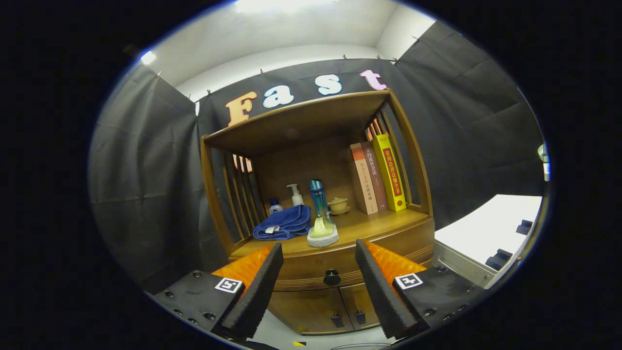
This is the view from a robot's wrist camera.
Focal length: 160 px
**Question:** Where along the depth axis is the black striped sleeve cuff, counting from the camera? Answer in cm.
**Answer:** no black striped sleeve cuff in view

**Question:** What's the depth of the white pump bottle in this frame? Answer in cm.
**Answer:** about 71 centimeters

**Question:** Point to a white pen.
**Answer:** can't see any white pen

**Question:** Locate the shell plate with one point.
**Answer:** shell plate not visible

